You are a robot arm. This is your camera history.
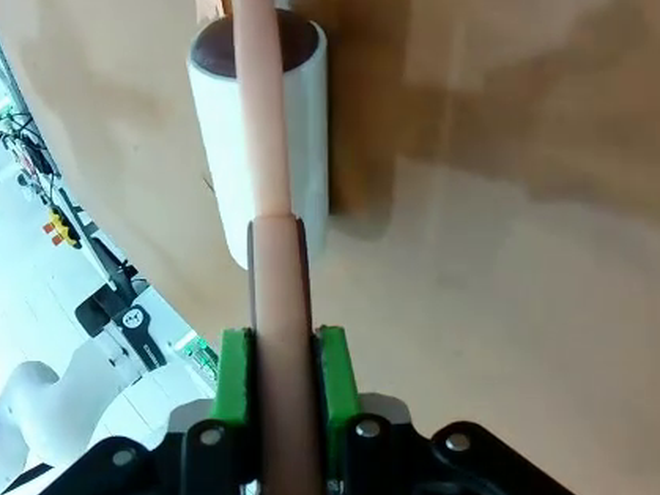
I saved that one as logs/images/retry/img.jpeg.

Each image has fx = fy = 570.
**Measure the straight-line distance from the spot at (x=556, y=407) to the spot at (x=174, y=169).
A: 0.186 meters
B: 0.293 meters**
B: 0.293 meters

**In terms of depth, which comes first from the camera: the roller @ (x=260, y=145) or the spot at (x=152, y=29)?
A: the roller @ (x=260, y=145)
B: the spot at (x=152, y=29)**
A: the roller @ (x=260, y=145)

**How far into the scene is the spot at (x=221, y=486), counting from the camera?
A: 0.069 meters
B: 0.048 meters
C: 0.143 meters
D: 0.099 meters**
D: 0.099 meters

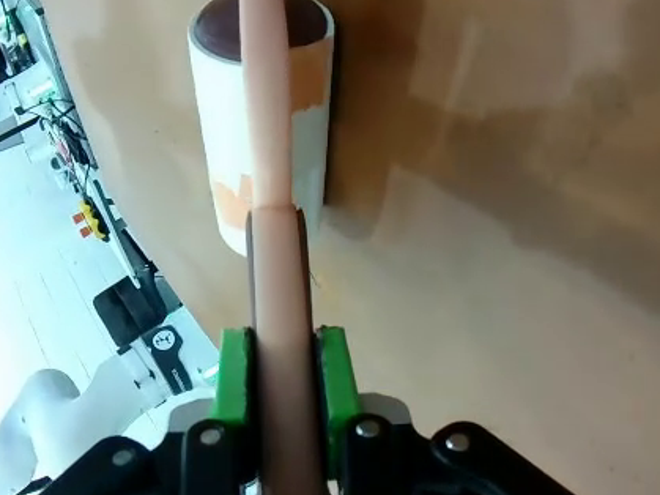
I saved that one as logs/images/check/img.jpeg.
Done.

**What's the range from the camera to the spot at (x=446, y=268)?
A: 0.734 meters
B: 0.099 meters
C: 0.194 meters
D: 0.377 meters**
C: 0.194 meters

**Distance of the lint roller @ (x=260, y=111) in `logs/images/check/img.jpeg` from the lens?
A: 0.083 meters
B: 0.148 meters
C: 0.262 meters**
B: 0.148 meters

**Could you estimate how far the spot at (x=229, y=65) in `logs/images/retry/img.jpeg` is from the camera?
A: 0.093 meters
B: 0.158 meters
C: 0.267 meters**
B: 0.158 meters

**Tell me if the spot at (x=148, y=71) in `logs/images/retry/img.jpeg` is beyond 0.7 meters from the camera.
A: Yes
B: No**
B: No

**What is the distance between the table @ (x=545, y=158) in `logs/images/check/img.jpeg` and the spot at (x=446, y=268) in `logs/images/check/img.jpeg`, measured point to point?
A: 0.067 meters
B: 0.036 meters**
A: 0.067 meters

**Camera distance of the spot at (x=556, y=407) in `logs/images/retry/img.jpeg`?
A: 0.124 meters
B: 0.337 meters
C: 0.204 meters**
C: 0.204 meters

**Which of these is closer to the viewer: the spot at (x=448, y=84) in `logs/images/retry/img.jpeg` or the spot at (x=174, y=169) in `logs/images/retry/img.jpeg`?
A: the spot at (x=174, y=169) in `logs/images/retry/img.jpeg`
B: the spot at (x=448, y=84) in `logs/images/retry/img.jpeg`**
B: the spot at (x=448, y=84) in `logs/images/retry/img.jpeg`

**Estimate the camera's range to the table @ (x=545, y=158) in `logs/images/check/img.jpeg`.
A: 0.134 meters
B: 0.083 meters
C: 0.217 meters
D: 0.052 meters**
A: 0.134 meters

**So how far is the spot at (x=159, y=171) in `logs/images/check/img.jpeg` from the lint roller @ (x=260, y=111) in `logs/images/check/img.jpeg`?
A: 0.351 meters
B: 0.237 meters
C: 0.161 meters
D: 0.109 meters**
A: 0.351 meters

